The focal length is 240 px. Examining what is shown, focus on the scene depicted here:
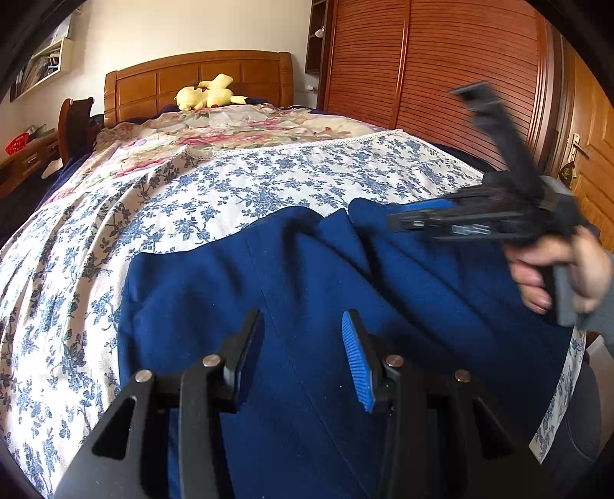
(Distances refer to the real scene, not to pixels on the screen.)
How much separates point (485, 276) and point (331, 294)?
19.5 cm

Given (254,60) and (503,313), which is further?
(254,60)

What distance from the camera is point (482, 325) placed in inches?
6.08

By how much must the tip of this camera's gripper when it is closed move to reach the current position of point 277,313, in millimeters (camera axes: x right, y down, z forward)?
(-21, 9, 42)

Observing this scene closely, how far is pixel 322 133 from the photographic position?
82.2cm

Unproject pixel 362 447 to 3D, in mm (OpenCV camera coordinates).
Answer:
(30, 103, 92)

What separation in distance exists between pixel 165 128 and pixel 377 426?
1392 mm

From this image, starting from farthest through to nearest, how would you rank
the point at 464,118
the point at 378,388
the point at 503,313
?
the point at 464,118 > the point at 503,313 > the point at 378,388

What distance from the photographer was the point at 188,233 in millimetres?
282

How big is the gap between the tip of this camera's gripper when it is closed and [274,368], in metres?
0.046

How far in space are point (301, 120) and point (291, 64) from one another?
92.9 cm

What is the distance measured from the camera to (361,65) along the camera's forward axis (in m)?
1.003

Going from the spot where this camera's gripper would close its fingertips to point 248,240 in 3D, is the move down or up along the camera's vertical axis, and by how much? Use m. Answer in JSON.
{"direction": "up", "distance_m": 0.050}

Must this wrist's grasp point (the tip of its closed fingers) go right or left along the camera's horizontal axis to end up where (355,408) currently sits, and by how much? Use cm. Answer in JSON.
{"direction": "right", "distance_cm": 2.9}

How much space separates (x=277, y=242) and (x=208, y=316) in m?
0.095

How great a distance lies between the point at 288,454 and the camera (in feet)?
0.314

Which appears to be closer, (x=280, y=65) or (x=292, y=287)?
(x=292, y=287)

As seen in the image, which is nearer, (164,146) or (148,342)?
(148,342)

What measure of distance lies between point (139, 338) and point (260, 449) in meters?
0.114

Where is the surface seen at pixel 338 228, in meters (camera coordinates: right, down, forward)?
(0.035, -0.027, 0.243)

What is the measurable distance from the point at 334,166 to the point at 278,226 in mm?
347

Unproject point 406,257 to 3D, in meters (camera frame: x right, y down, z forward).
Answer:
(0.106, 0.002, 0.231)

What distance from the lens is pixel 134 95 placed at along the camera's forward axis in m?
0.989

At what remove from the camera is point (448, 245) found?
25.3cm

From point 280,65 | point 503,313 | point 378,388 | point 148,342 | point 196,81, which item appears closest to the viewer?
point 378,388

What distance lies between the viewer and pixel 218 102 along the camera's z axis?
46.72 inches

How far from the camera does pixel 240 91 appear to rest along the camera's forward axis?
4.446ft
